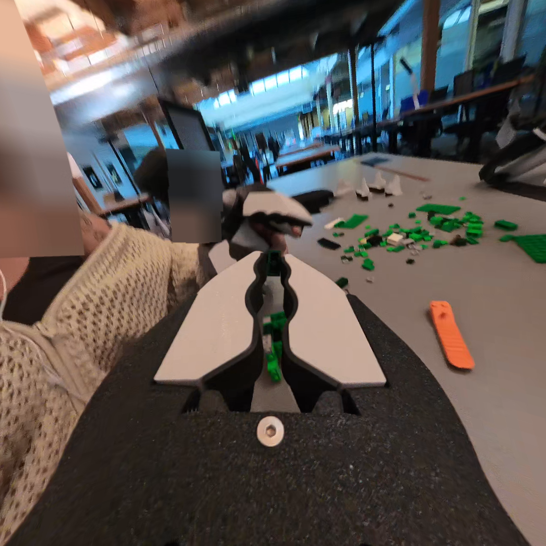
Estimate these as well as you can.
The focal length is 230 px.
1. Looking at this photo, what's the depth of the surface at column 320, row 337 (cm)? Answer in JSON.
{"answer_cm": 7.6}
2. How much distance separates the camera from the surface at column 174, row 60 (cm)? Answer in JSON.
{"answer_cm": 395.6}
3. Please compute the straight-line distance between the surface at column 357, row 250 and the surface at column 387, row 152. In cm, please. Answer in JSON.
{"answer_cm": 509.2}
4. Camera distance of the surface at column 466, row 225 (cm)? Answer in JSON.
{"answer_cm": 35.6}
